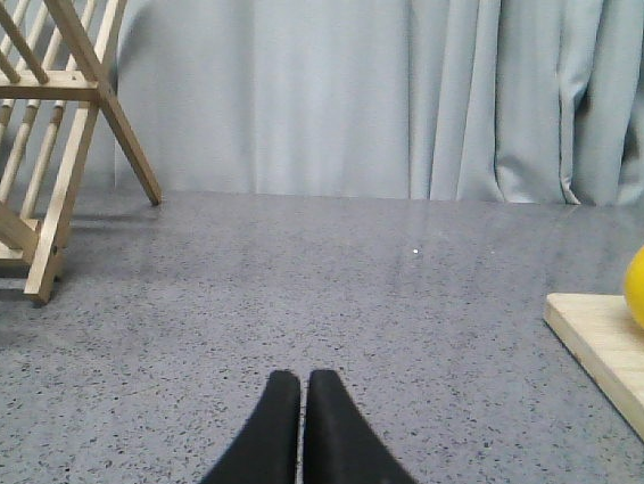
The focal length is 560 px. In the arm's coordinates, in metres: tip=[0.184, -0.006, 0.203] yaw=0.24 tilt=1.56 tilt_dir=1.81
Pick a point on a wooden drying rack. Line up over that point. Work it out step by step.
Wooden drying rack: pixel (25, 138)
Where the gripper would land: below the image
Error right in the image ≈ -0.223 m
Error up in the image ≈ 0.371 m
Image right, in the arm's axes = (cos(yaw), sin(yaw)) = (cos(0.24), sin(0.24)) = (0.971, 0.238)
Image up, in the arm's axes = (-sin(yaw), cos(yaw)) = (-0.238, 0.971)
Move = error right × image right + error up × image up = -0.223 × (0.971, 0.238) + 0.371 × (-0.238, 0.971) = (-0.305, 0.307) m
Target = tip + move = (0.184, -0.006) + (-0.305, 0.307) = (-0.121, 0.301) m
Length of the move = √((-0.305)² + 0.307²) = 0.433 m
Lined up to begin with (within 0.02 m)? 0.433 ≥ 0.02, so no
